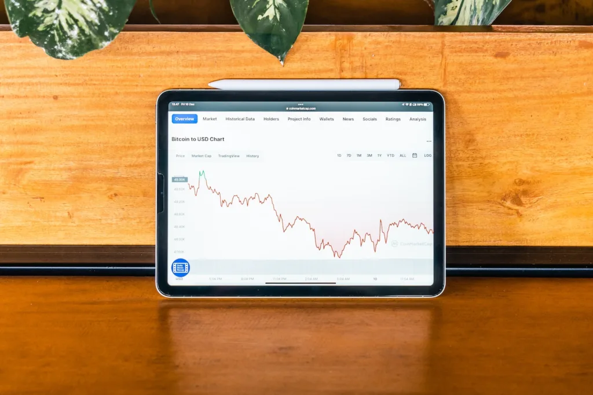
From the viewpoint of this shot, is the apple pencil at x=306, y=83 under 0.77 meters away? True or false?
true
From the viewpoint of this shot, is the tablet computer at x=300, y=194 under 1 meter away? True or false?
true
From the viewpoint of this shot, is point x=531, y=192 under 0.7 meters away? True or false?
true
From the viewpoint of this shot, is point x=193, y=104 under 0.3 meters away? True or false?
false
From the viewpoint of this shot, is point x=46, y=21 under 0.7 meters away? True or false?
true
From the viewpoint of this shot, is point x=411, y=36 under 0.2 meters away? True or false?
false
